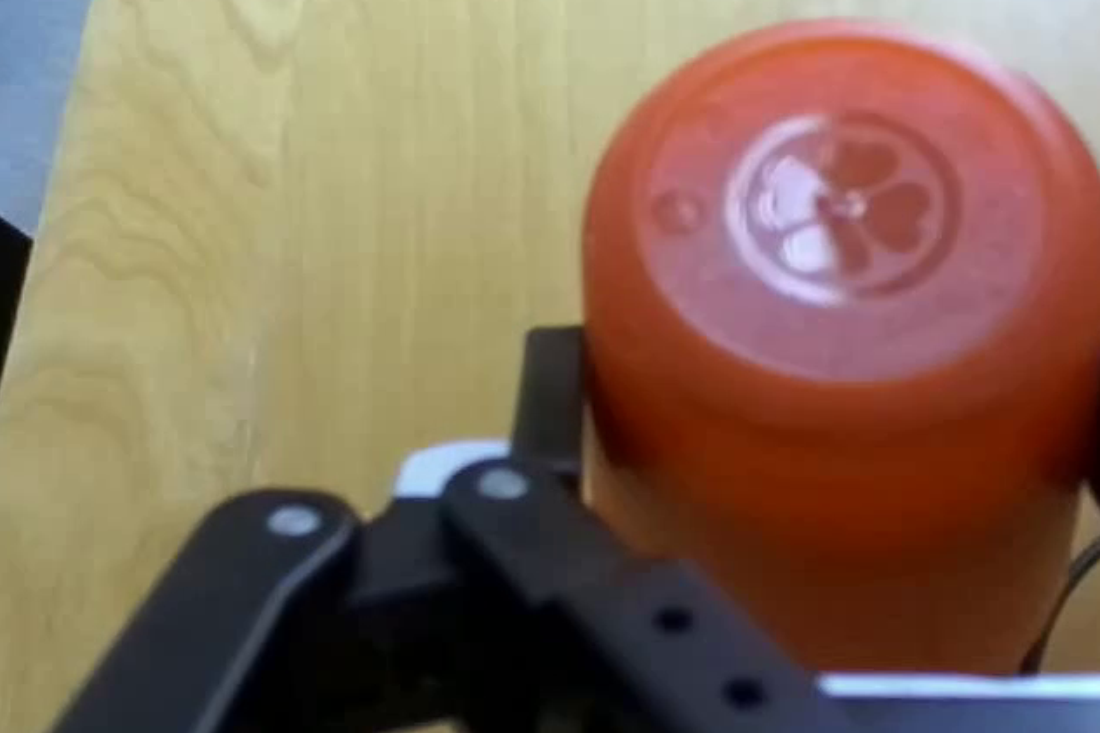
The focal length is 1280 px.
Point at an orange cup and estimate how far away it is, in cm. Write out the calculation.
Location: (846, 242)
Edge pixels: (584, 308), (1098, 382)
Apparent span = √((1098 - 584)² + (382 - 308)²) = 519 px
Real span ≈ 5.4 cm
Distance = focal length · real span / apparent span = 1280 · 5.4 / 519 = 13.3 cm
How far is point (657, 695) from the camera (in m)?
0.086
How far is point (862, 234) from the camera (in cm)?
13.1
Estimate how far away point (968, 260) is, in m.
0.128
